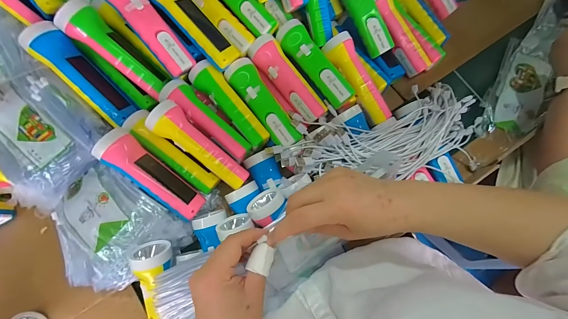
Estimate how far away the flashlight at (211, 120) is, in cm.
41.5
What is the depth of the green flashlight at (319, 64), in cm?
44.0
